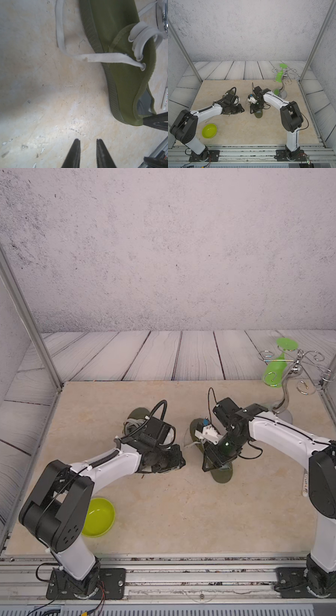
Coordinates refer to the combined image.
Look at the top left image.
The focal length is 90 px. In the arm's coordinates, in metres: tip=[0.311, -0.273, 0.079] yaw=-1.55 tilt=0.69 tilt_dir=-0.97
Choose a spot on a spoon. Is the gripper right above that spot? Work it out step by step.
Spoon: pixel (167, 87)
Going straight down, the gripper lands at: (62, 119)
Error right in the image ≈ 0.424 m
Error up in the image ≈ 0.024 m
Image right, in the arm's axes = (cos(yaw), sin(yaw)) = (cos(-1.55), sin(-1.55)) = (0.021, -1.000)
Image up, in the arm's axes = (-sin(yaw), cos(yaw)) = (1.000, 0.021)
Move = error right · image right + error up · image up = 0.424 · (0.021, -1.000) + 0.024 · (1.000, 0.021) = (0.033, -0.423) m
Goal = tip + move = (0.311, -0.273) + (0.033, -0.423) = (0.344, -0.696) m
Length of the move = √(0.033² + (-0.423)²) = 0.424 m
Lined up (within 0.02 m)? 0.424 ≥ 0.02, so no
